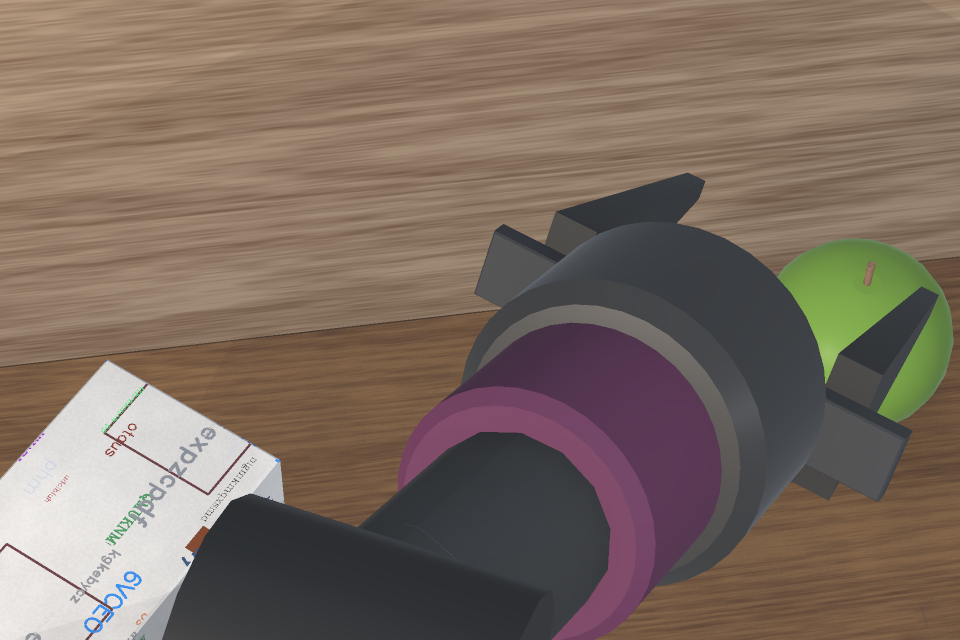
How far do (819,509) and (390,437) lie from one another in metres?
0.144

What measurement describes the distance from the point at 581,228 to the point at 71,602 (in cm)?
20.7

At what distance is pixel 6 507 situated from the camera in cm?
73.1

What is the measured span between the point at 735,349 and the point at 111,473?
25.9 centimetres

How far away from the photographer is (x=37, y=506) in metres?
0.731

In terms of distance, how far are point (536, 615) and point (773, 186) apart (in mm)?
683

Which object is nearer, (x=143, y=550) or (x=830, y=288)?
(x=143, y=550)

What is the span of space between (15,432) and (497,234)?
11.34 inches

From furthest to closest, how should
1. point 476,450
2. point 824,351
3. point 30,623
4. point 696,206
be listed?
point 696,206, point 824,351, point 30,623, point 476,450

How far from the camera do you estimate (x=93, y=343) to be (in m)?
1.133

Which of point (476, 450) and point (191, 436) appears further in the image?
point (191, 436)

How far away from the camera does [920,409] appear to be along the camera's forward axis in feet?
2.780

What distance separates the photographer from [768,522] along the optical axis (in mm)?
821

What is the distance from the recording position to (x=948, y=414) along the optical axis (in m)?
0.846

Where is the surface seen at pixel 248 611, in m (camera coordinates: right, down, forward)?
(-0.041, 0.051, 0.440)

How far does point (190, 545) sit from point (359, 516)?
4.18 inches

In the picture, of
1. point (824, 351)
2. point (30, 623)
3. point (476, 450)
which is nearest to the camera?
point (476, 450)

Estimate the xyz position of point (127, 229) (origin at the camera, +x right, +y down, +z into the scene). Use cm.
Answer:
(-15.0, -3.9, 106.9)

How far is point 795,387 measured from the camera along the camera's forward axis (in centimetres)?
55.7

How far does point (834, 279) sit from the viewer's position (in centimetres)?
80.6

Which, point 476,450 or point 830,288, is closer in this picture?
point 476,450

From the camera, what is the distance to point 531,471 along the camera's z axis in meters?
0.499

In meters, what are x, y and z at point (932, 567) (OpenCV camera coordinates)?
(0.147, 0.080, 0.813)
